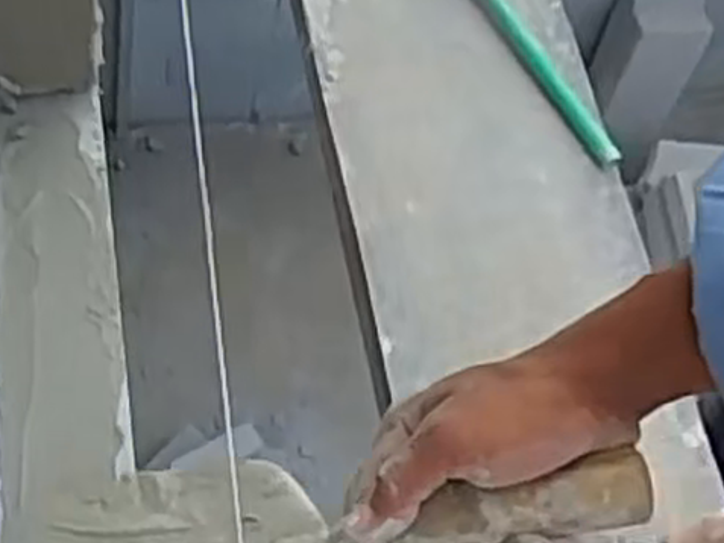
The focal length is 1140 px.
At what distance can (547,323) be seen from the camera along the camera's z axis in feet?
3.894

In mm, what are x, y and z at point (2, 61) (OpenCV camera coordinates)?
(-207, -122, 639)

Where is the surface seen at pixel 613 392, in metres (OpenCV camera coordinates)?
(0.103, 0.051, 0.497)

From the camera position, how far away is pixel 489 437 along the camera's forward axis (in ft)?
1.590

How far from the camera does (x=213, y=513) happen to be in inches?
21.73

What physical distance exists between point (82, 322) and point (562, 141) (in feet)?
2.642

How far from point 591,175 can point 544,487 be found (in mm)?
815

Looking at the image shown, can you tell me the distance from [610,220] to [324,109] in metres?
0.325

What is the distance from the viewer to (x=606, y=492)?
507mm

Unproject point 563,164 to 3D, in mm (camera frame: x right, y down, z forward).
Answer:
(210, -113, 1284)

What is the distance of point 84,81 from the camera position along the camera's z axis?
2.212 ft

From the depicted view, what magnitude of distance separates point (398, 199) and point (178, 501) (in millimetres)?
691

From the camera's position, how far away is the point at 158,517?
1.791ft

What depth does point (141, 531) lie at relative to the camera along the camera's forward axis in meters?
0.542

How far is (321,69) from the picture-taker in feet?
4.230

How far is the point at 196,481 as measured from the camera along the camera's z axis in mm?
556

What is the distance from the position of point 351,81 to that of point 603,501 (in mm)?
847
